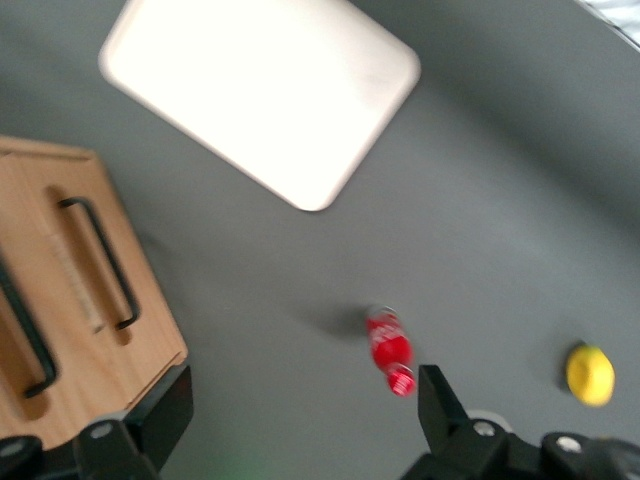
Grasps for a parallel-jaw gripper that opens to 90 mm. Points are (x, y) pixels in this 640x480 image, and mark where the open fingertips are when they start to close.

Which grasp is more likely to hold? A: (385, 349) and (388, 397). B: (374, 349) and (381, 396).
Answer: A

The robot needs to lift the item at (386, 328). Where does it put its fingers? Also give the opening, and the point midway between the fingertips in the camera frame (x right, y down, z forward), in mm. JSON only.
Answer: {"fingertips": [[365, 369], [426, 363]], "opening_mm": 71, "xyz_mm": [83, 147, 447]}

